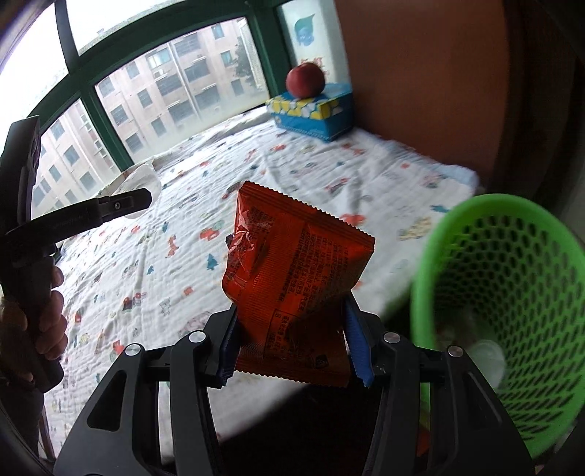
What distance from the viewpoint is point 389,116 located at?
1.114 ft

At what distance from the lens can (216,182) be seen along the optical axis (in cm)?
44.0

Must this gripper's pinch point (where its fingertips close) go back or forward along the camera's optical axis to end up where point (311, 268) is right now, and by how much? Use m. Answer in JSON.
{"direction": "back", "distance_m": 0.036}

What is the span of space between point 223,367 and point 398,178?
31.9cm

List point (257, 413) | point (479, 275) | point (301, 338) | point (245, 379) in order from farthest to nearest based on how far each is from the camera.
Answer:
point (479, 275), point (245, 379), point (257, 413), point (301, 338)

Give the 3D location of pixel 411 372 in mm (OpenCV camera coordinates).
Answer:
(37, 43, 54)

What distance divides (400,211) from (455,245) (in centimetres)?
8.6

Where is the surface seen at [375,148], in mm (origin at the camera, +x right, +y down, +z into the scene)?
(146, -159, 368)

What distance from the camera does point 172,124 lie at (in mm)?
613

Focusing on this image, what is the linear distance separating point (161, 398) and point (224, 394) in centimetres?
8.7

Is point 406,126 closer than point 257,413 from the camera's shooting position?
No

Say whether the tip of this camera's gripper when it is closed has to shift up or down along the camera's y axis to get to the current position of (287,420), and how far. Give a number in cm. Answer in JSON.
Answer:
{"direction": "down", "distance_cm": 13.5}

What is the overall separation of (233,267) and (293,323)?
0.04 m

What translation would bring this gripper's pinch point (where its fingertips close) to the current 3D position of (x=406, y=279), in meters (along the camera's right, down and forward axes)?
(0.107, 0.005, 0.067)

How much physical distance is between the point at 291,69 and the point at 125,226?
0.75 m

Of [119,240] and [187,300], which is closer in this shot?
[187,300]

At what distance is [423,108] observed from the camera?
269 mm

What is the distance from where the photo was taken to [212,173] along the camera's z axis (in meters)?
0.48

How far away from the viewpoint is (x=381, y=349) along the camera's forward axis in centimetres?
7.0

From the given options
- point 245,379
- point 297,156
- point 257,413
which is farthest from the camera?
point 297,156

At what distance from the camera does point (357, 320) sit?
8.7 centimetres

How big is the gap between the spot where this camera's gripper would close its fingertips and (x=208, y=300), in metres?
0.16

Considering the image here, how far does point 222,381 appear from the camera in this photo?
0.06 metres

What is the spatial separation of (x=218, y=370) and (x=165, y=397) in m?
0.20

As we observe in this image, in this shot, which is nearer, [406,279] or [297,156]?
[406,279]

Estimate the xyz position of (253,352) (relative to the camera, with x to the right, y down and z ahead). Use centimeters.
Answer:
(-1.8, 5.1, 8.9)

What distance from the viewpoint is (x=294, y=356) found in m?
0.09
